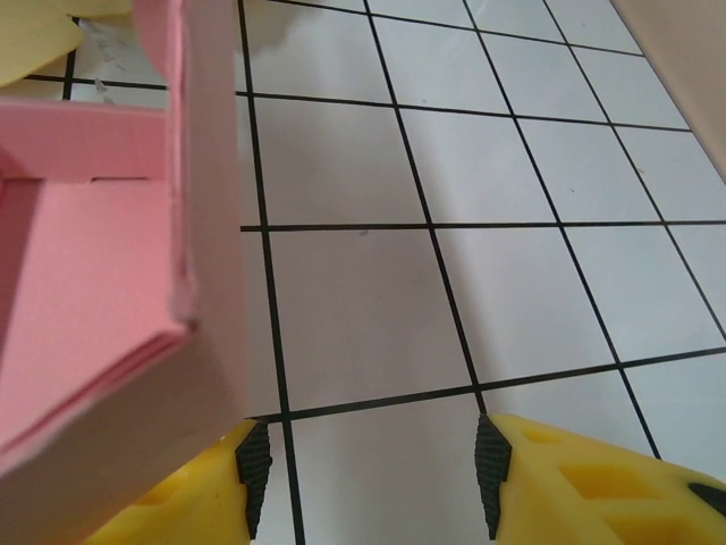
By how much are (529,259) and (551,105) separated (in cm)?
16.4

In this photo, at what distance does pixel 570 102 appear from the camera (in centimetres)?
37.8

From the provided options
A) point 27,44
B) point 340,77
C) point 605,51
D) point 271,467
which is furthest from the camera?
point 605,51

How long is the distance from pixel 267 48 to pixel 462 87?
0.149 meters

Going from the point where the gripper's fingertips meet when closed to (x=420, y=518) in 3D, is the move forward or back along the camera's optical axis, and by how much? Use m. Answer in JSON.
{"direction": "forward", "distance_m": 0.106}

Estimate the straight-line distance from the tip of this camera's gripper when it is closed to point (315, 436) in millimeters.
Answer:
118

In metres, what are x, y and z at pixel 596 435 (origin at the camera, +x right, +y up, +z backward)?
(0.127, -0.086, -0.242)

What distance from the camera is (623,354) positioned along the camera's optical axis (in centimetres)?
27.2

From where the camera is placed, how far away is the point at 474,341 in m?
0.248

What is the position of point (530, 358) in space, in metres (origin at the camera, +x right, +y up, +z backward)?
(0.095, -0.046, -0.253)

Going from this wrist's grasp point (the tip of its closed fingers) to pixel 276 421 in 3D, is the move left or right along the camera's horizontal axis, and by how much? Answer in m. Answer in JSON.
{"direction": "left", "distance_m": 0.041}

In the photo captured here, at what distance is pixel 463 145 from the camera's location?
317 millimetres

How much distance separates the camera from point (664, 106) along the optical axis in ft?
1.370

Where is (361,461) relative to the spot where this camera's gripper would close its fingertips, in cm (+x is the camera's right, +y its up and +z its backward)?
(-0.3, -4.9, -11.0)

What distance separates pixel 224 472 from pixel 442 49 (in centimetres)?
37.4

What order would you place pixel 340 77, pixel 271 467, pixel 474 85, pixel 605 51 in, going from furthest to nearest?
pixel 605 51 → pixel 474 85 → pixel 340 77 → pixel 271 467

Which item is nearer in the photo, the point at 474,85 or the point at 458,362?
the point at 458,362

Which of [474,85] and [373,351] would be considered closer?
[373,351]

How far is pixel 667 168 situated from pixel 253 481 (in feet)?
1.386

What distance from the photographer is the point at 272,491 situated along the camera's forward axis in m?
0.188

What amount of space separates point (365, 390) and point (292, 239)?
90 mm

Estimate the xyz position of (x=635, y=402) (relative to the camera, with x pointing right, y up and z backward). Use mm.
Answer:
(159, -73, -259)

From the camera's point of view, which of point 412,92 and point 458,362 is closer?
point 458,362

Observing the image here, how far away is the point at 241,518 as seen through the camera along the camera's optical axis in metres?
0.075

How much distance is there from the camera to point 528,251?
0.288 metres

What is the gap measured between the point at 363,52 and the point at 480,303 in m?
0.208

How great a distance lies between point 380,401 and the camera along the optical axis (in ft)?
0.715
